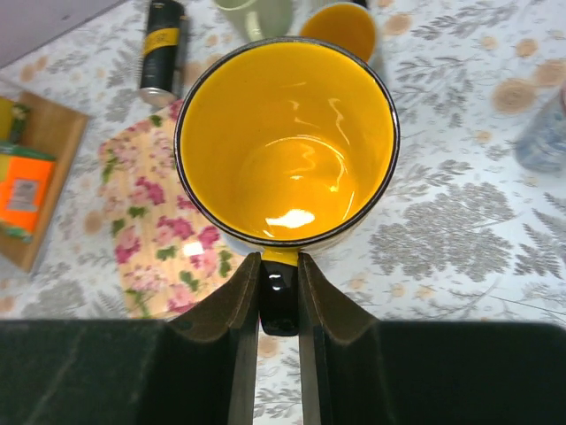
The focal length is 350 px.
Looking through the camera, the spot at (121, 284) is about 0.53 m away.
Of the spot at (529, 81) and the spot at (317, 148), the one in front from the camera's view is the spot at (317, 148).
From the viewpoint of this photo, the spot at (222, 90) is 0.15 m away.
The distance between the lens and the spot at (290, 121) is 0.17 m.
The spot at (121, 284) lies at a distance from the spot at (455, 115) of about 0.51 m.
